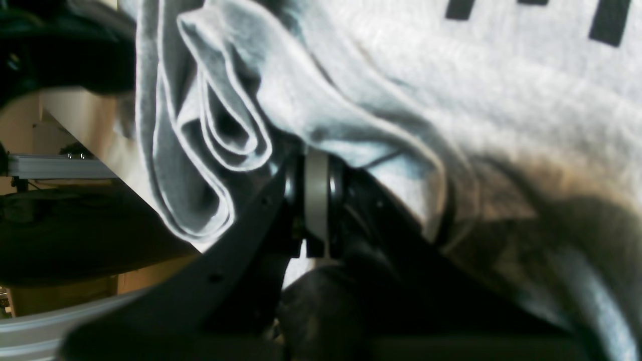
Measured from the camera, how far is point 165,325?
0.047 m

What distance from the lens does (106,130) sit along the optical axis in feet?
1.099

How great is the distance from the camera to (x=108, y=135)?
0.331 meters

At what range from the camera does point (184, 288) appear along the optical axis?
55 millimetres

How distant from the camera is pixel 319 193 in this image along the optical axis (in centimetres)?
9.1

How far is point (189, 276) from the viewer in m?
0.059

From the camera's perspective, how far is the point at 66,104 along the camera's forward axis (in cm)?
48.6
